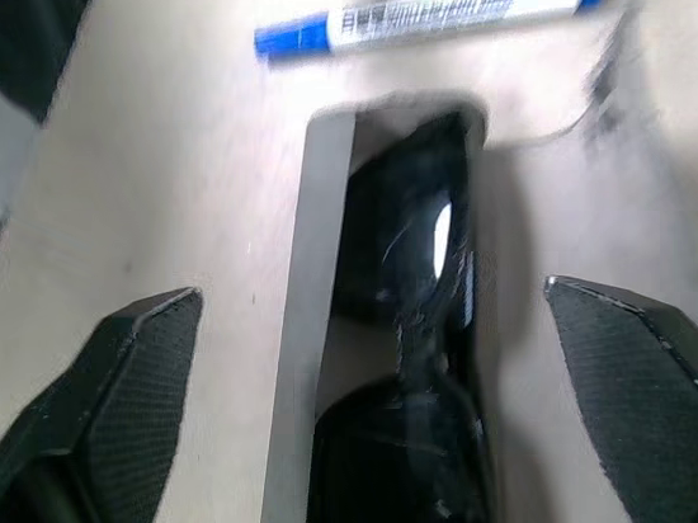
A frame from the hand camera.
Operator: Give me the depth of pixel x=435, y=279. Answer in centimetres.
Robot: The camera is 11.3 centimetres from pixel x=435, y=279.
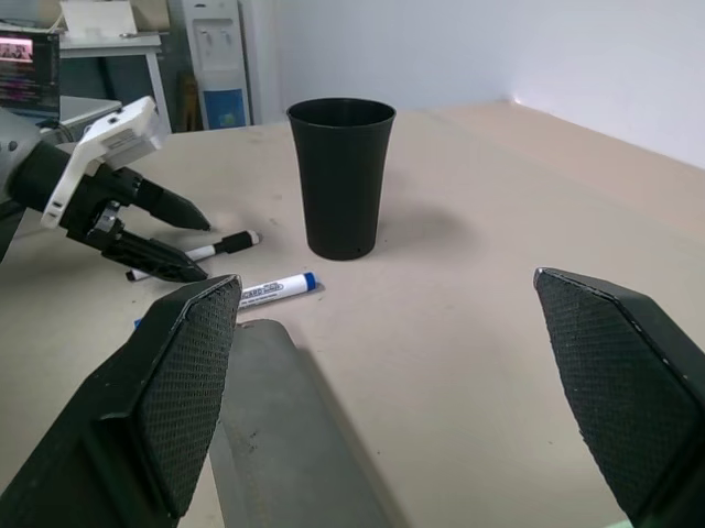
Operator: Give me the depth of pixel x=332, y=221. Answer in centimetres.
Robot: The camera is 35.1 centimetres from pixel x=332, y=221.
